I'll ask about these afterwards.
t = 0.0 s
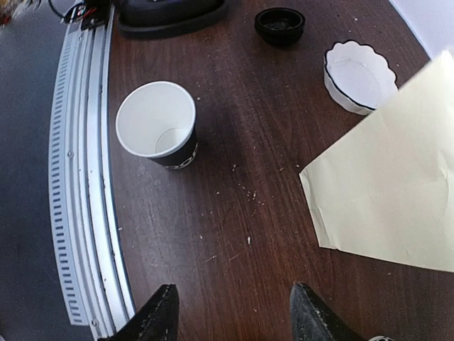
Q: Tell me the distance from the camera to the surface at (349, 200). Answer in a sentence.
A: The camera sees the surface at (349, 200) at a depth of 0.204 metres.
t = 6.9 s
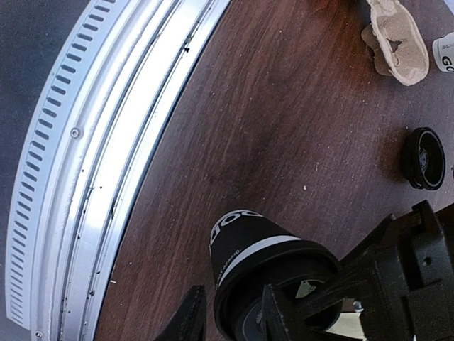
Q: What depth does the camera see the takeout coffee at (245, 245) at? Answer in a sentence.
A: The camera is separated from the takeout coffee at (245, 245) by 0.140 metres.
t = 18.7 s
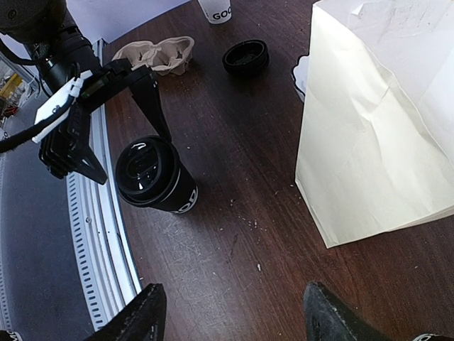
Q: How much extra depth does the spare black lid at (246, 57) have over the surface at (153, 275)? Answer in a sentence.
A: Measured from the camera, the spare black lid at (246, 57) sits behind the surface at (153, 275) by 0.107 metres.
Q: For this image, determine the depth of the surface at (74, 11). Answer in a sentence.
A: The depth at the surface at (74, 11) is 0.525 metres.
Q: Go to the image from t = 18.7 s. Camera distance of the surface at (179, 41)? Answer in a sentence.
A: From where the picture was taken, the surface at (179, 41) is about 0.466 metres away.
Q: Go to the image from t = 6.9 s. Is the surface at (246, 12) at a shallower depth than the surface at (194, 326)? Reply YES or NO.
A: NO.
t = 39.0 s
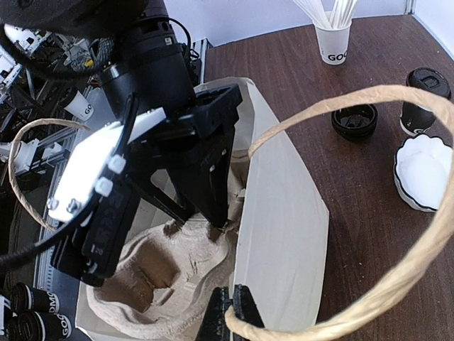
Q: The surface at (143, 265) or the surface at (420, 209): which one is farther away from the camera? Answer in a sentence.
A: Measured from the camera, the farther of the surface at (143, 265) and the surface at (420, 209) is the surface at (420, 209).
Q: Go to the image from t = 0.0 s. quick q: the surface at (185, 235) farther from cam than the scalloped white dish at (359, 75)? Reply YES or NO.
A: NO.
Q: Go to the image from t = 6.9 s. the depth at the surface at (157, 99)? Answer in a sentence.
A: From where the picture was taken, the surface at (157, 99) is about 0.203 metres away.
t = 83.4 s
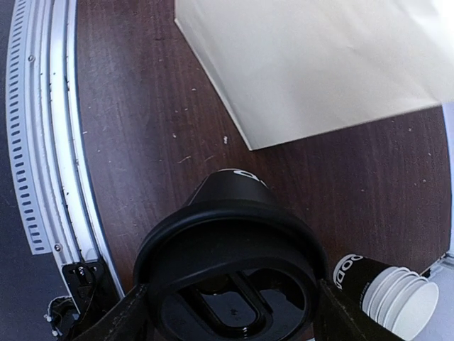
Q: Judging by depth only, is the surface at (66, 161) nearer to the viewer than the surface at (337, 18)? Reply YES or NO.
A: NO.
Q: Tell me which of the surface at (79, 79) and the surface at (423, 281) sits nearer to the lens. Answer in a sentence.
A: In the comparison between the surface at (79, 79) and the surface at (423, 281), the closer to the camera is the surface at (423, 281).
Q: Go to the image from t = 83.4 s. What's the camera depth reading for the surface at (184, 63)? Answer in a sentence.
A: The surface at (184, 63) appears at a camera distance of 0.291 metres.
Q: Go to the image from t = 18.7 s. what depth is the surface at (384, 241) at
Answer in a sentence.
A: The surface at (384, 241) lies at roughly 0.281 metres from the camera.
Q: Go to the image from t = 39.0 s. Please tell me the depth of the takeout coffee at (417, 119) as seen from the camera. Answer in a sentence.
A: The takeout coffee at (417, 119) lies at roughly 0.328 metres from the camera.
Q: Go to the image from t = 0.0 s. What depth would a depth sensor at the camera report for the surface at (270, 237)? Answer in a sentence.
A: The surface at (270, 237) has a depth from the camera of 0.313 metres.
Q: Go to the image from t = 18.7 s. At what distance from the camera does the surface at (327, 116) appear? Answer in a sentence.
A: Seen from the camera, the surface at (327, 116) lies at a depth of 0.148 metres.
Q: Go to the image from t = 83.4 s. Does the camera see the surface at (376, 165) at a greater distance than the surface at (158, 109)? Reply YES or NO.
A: YES.
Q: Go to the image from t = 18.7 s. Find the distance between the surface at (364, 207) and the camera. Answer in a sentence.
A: In camera coordinates, the surface at (364, 207) has a depth of 0.147 metres.
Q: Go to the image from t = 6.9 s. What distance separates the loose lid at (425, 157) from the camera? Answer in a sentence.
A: The camera sees the loose lid at (425, 157) at a depth of 0.275 metres.
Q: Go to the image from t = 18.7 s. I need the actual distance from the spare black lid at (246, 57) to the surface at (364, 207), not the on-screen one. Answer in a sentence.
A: In the real scene, the spare black lid at (246, 57) and the surface at (364, 207) are separated by 0.386 metres, point to point.
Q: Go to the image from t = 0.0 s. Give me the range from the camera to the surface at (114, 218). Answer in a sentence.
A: The camera sees the surface at (114, 218) at a depth of 0.320 metres.
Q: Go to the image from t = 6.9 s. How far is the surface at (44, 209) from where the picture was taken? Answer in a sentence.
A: Along the camera's viewing axis, the surface at (44, 209) is 0.187 metres out.
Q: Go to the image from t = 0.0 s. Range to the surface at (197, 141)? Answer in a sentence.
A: The surface at (197, 141) sits 0.346 metres from the camera.
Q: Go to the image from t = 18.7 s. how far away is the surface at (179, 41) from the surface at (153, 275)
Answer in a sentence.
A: The distance from the surface at (153, 275) to the surface at (179, 41) is 0.459 metres.
